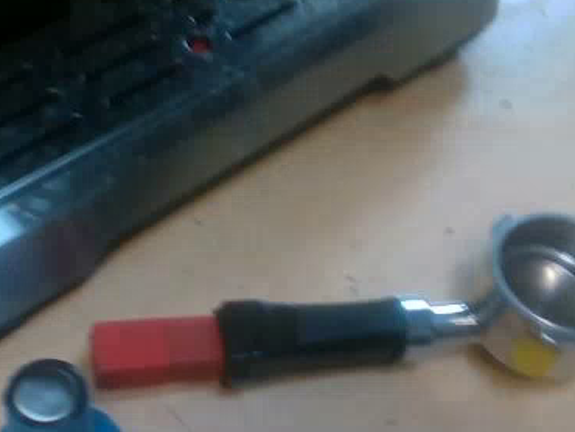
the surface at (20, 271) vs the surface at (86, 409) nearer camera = The surface at (86, 409)
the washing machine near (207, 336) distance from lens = Not in view
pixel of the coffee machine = (157, 90)
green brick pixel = No green brick in view
